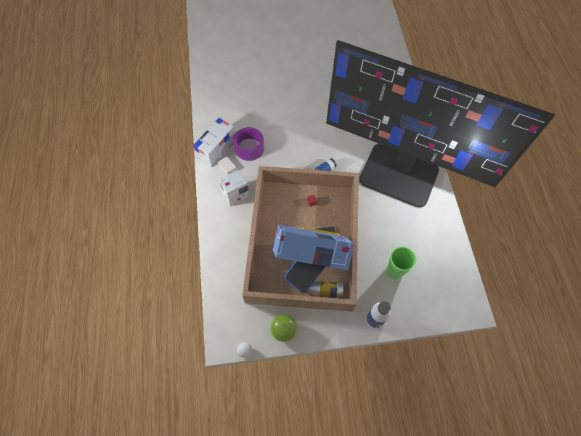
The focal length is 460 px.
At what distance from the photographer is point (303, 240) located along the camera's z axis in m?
1.19

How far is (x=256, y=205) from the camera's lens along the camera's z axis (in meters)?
1.34

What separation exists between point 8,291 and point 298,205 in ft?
4.77

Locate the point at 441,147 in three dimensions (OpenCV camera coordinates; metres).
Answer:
(0.410, -0.193, 1.264)

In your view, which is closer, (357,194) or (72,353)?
(357,194)

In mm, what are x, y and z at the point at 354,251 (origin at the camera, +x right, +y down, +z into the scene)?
(175, 93, 1277)

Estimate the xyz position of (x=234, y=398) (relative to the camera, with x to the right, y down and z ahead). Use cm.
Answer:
(-22.2, 72.2, 185.9)

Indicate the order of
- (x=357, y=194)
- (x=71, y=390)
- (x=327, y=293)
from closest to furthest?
1. (x=327, y=293)
2. (x=357, y=194)
3. (x=71, y=390)

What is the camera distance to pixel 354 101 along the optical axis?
126.1 centimetres

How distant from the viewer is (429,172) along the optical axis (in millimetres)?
1462

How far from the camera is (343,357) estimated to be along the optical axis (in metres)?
1.93

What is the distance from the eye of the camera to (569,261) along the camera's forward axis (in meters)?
2.12

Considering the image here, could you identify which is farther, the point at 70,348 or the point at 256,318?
the point at 70,348

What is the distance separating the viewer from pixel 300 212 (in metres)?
1.41

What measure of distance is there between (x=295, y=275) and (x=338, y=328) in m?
0.19

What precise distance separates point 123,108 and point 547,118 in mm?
2079

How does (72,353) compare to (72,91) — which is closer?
(72,353)

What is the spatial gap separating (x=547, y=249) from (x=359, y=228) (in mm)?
1244

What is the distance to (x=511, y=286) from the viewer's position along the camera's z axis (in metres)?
2.07

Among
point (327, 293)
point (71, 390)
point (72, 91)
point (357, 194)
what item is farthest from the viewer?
point (72, 91)

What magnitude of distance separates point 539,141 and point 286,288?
70.74 inches

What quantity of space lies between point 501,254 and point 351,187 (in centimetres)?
107.6

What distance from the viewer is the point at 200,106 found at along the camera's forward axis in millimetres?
1578
